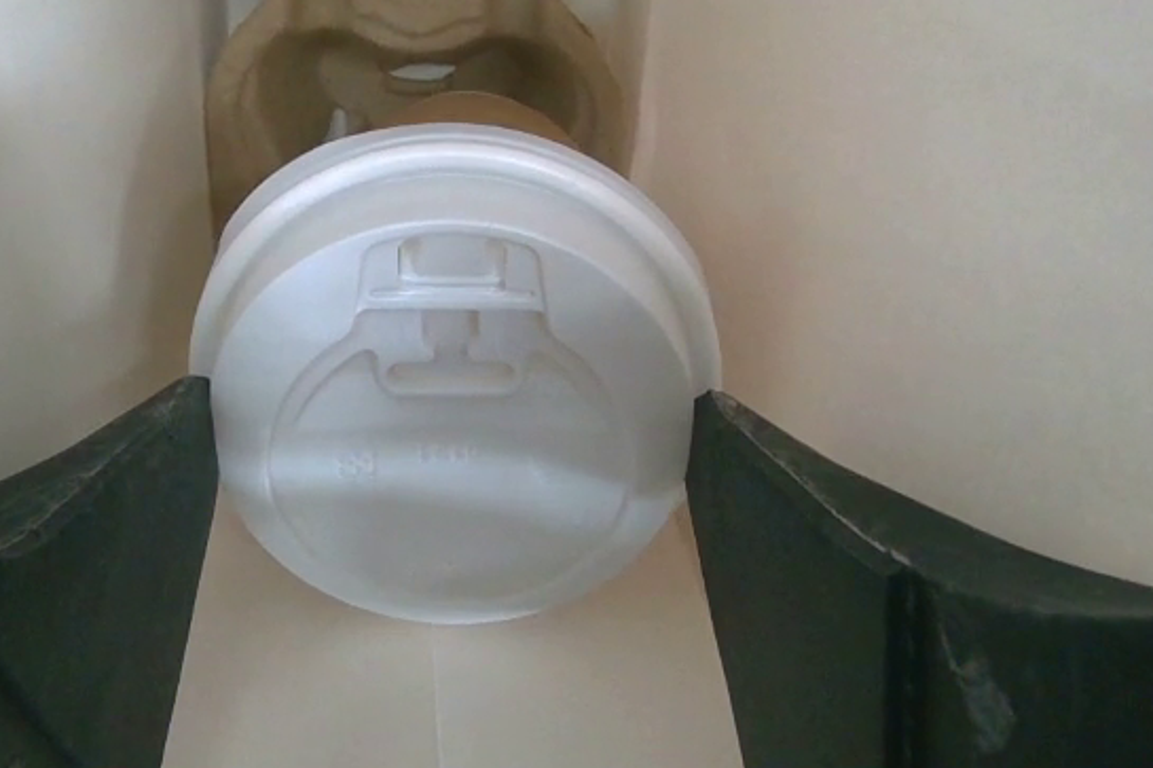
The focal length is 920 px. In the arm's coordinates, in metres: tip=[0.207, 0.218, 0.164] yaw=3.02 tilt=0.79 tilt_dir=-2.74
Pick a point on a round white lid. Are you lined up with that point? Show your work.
Round white lid: pixel (453, 348)
Where the gripper would land if it went straight down: (452, 397)
Gap right in the picture ≈ -0.007 m
Gap up in the picture ≈ 0.017 m
Picture right, in the arm's axes = (cos(yaw), sin(yaw)) = (cos(3.02), sin(3.02)) = (-0.993, 0.121)
Picture up, in the arm's axes = (-sin(yaw), cos(yaw)) = (-0.121, -0.993)
Move = gap right × picture right + gap up × picture up = -0.007 × (-0.993, 0.121) + 0.017 × (-0.121, -0.993) = (0.005, -0.018) m
Goal = tip + move = (0.207, 0.218) + (0.005, -0.018) = (0.212, 0.200) m
Distance to move = √(0.005² + (-0.018)²) = 0.019 m
Lined up (within 0.02 m)? 0.019 < 0.02, so yes
